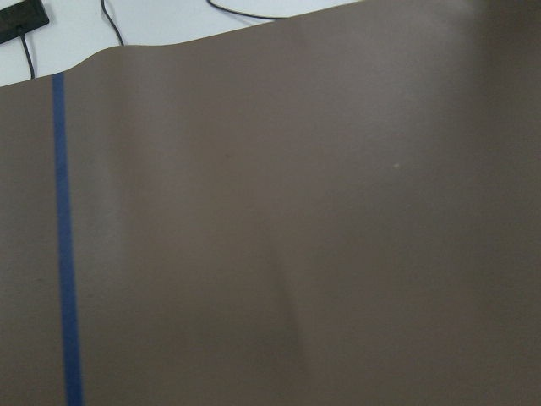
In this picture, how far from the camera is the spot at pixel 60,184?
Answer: 28.0 cm
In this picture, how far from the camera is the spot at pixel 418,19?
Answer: 31.1 cm
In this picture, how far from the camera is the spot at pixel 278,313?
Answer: 23.1 cm
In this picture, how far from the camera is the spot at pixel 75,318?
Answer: 24.1 cm
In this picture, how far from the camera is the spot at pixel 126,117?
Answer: 29.9 cm
